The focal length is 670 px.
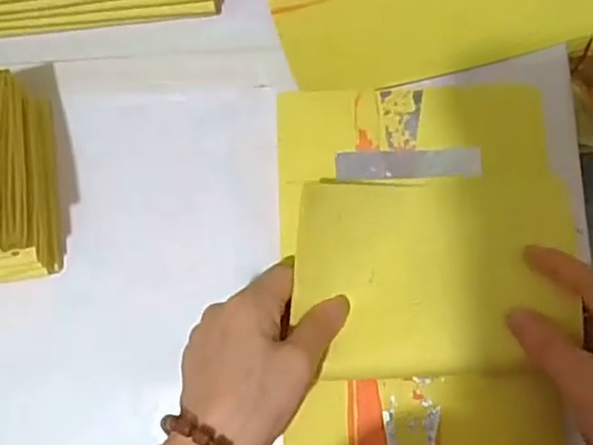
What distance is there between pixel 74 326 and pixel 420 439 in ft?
1.75

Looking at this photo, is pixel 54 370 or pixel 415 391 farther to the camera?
pixel 54 370

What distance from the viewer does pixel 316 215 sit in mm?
362

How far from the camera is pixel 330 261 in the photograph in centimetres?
36.9

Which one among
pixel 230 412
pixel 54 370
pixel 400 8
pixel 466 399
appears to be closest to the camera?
pixel 230 412

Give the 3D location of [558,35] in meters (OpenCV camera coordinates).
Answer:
(0.176, -0.126, 0.451)

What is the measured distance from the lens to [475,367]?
359 millimetres

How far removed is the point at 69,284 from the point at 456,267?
55.4cm

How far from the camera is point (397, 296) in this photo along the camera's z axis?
14.57 inches

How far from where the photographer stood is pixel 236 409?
1.011ft

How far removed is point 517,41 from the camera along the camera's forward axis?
0.45 m

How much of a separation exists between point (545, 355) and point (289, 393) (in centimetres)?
13.2

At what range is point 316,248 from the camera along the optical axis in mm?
364

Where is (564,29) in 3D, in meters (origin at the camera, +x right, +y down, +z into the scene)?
(0.180, -0.129, 0.450)

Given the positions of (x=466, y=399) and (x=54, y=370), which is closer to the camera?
(x=466, y=399)

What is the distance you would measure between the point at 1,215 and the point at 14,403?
0.43 meters

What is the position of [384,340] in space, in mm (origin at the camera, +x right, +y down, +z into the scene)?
(48, 65, 366)

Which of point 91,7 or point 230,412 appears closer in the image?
point 230,412

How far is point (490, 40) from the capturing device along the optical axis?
0.45 metres

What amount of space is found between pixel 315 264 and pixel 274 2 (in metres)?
0.20

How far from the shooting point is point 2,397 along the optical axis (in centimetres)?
73.3

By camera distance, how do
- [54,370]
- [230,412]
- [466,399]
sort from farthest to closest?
[54,370], [466,399], [230,412]

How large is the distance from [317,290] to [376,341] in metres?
0.04
